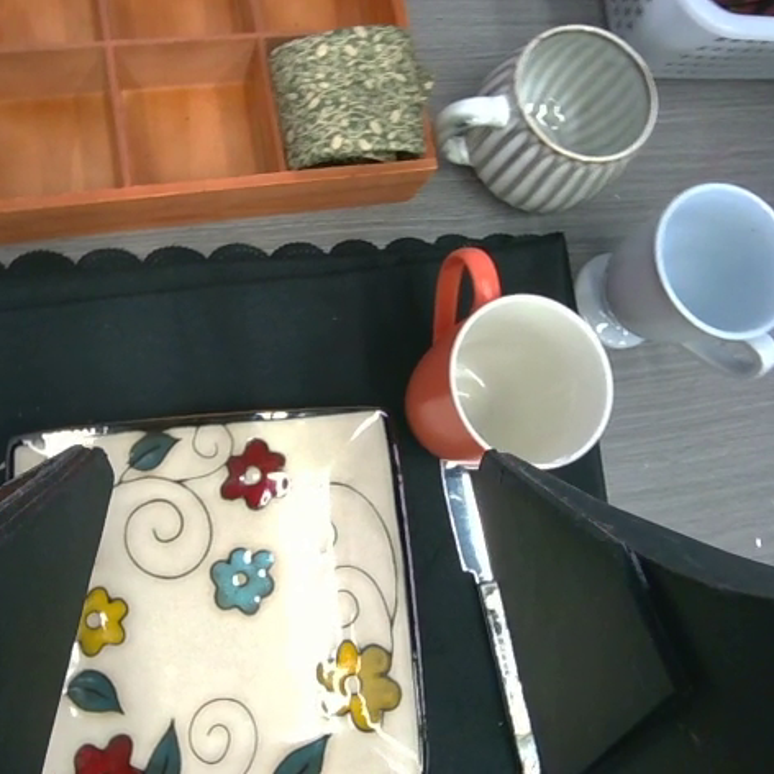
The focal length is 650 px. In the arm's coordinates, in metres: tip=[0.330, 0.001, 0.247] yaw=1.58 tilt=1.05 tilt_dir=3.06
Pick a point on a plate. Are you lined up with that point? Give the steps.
Plate: pixel (192, 481)
Spot straight below the gripper: (237, 480)
Gap right in the picture ~ -0.025 m
Gap up in the picture ~ -0.001 m
Picture right, in the arm's axes = (cos(yaw), sin(yaw)) = (cos(1.58), sin(1.58)) = (-0.009, 1.000)
Picture up, in the arm's axes = (-sin(yaw), cos(yaw)) = (-1.000, -0.009)
Move = gap right * picture right + gap up * picture up = -0.025 * (-0.009, 1.000) + (-0.001) * (-1.000, -0.009) = (0.001, -0.025) m
Goal = tip + move = (0.330, 0.001) + (0.001, -0.025) = (0.331, -0.024) m
Distance to move = sqrt(0.001**2 + (-0.025)**2) = 0.025 m
Lined up (within 0.02 m)? 0.025 >= 0.02, so no
